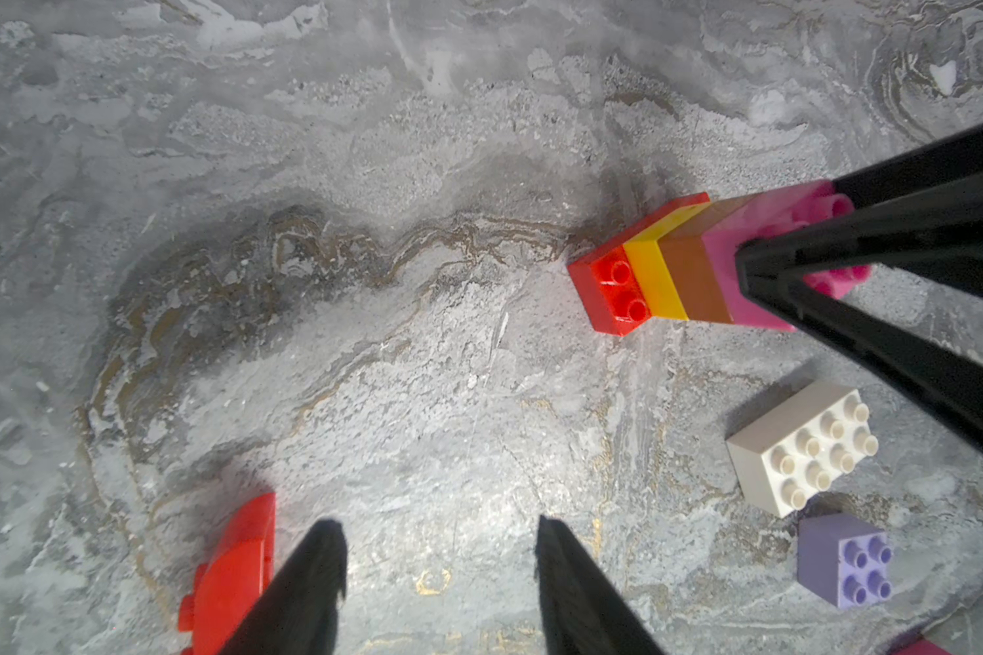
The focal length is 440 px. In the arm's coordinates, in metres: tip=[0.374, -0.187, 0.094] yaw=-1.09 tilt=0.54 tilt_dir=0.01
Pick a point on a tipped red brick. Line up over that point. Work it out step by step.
Tipped red brick: pixel (230, 580)
Spot straight below the gripper: (389, 436)
Gap right in the picture: about -0.052 m
Gap up in the picture: about -0.028 m
Picture right, in the arm's axes = (cos(yaw), sin(yaw)) = (cos(-1.09), sin(-1.09)) = (0.462, -0.887)
Picture up, in the arm's axes = (-sin(yaw), cos(yaw)) = (0.887, 0.462)
Move = gap right * picture right + gap up * picture up = -0.052 * (0.462, -0.887) + (-0.028) * (0.887, 0.462) = (-0.049, 0.033) m
Target = tip + move = (0.374, -0.187) + (-0.049, 0.033) = (0.325, -0.154) m
Length of the move = sqrt((-0.049)^2 + 0.033^2) = 0.059 m
Lined up before moving (within 0.02 m)? 0.059 >= 0.02, so no
